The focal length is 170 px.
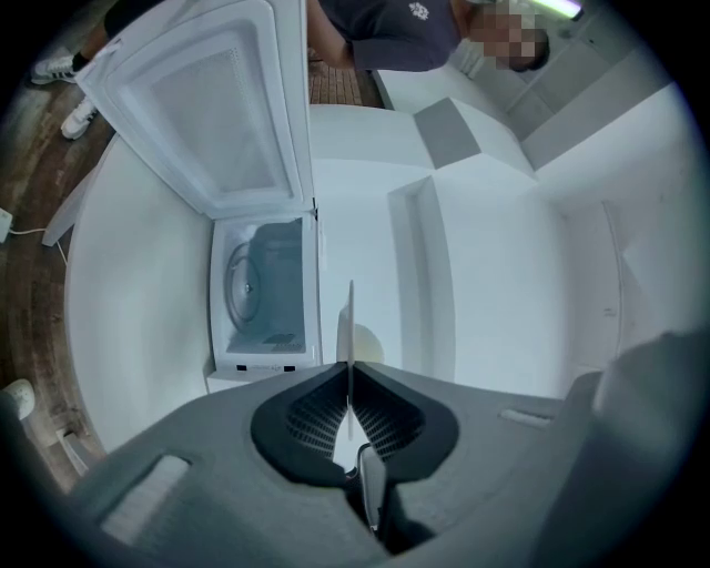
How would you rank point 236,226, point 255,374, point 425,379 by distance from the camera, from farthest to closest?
point 236,226 > point 255,374 > point 425,379

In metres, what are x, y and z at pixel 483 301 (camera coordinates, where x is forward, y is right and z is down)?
(0.598, 0.553, 0.085)

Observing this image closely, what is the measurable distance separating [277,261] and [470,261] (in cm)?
76.4

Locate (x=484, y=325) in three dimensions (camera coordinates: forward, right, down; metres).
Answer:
(0.589, 0.560, 0.189)

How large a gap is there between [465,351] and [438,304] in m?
0.22

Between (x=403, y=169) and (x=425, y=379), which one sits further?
(x=403, y=169)

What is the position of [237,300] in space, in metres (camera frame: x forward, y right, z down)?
(0.365, -0.280, 0.047)

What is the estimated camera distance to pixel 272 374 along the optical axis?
0.29 metres

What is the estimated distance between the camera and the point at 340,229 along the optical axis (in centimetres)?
71.3

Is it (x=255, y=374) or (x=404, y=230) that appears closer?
(x=255, y=374)

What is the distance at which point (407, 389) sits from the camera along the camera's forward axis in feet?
0.22

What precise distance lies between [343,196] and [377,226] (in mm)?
215

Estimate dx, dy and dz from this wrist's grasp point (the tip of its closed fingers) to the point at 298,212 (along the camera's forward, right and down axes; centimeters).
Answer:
(22.7, -12.2, -20.2)

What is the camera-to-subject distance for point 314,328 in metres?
0.32

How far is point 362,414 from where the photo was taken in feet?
0.29

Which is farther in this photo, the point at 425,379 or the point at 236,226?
the point at 236,226

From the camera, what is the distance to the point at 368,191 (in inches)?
29.05

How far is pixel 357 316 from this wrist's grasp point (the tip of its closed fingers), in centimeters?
57.9

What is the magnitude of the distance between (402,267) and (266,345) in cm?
61.0

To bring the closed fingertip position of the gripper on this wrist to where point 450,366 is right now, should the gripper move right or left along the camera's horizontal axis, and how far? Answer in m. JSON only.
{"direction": "right", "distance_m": 0.384}

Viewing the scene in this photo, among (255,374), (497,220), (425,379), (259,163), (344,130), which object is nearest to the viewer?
(425,379)

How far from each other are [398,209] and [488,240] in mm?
455

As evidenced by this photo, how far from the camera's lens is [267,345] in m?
0.34

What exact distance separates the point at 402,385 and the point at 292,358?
294mm

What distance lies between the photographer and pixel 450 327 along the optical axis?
0.58 m

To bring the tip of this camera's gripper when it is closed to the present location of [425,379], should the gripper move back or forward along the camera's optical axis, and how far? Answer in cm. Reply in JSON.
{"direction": "back", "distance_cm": 3.6}

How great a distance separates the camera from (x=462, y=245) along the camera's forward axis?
0.61 m
